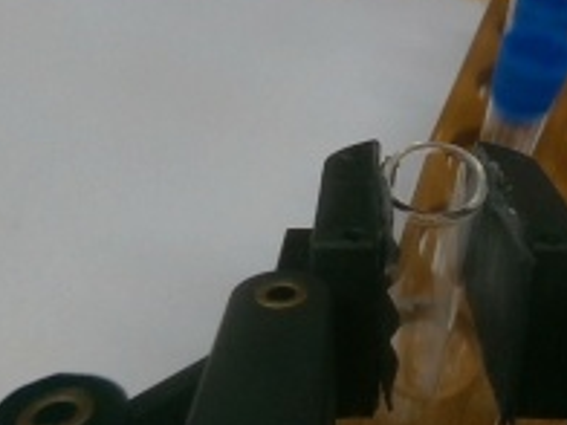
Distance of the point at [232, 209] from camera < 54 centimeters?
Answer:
yes
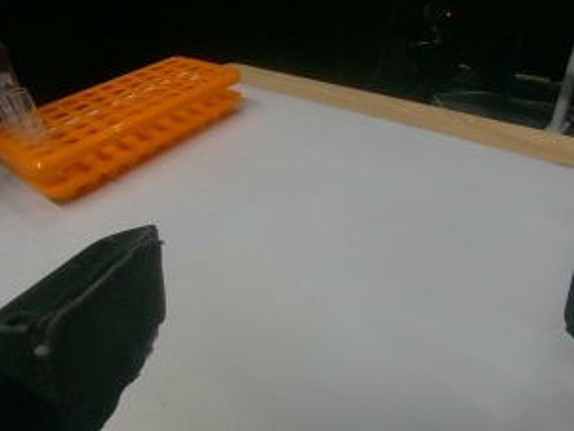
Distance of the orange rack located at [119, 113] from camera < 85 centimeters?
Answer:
yes
